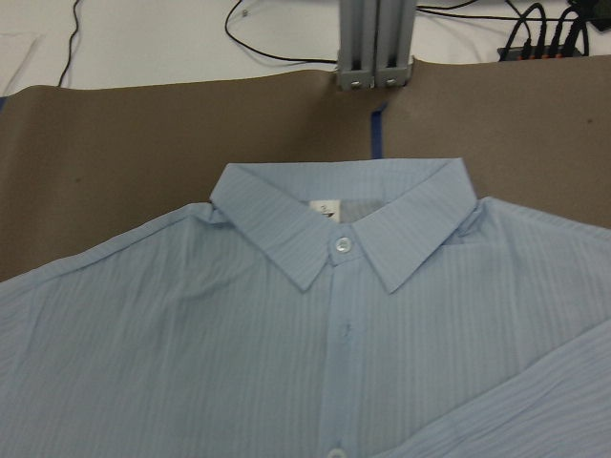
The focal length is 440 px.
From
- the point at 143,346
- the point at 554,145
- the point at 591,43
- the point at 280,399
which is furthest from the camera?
the point at 591,43

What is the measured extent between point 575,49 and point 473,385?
17.63 inches

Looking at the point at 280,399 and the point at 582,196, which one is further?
the point at 582,196

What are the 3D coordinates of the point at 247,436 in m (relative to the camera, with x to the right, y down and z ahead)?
(-0.039, 0.140, 0.294)

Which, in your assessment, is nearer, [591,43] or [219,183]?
[219,183]

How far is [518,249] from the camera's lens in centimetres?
33.7

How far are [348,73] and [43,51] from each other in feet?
1.749

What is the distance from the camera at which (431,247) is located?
0.344 metres

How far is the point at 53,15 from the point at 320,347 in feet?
2.372

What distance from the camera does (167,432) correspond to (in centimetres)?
30.1

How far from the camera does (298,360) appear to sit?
0.315 m

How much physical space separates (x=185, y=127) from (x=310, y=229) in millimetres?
170

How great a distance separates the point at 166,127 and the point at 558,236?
0.359m

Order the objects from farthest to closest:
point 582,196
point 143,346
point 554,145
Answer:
point 554,145 → point 582,196 → point 143,346

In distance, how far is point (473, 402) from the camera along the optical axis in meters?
0.290

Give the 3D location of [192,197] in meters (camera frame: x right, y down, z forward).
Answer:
(-0.101, -0.026, 0.391)

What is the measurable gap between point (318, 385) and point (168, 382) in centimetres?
10.8

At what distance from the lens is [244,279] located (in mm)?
349

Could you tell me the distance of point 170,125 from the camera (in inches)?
17.04

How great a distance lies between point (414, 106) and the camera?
412 millimetres

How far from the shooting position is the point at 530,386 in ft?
0.954

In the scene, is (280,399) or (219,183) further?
(219,183)

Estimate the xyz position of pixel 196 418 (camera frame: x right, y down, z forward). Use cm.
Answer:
(-7.6, 13.1, 30.3)
